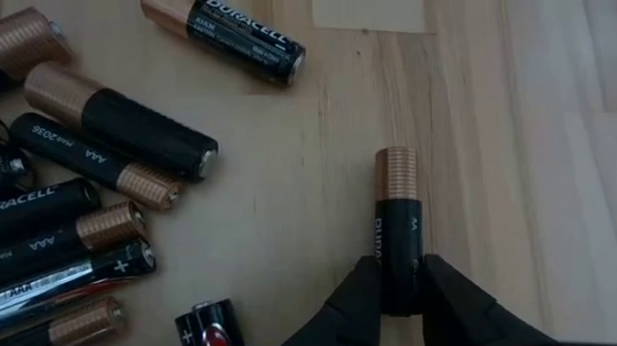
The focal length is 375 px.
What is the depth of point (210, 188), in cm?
11.0
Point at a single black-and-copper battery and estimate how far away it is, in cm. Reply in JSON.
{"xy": [396, 223], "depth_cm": 10.4}
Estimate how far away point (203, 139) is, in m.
0.102
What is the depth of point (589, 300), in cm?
12.5
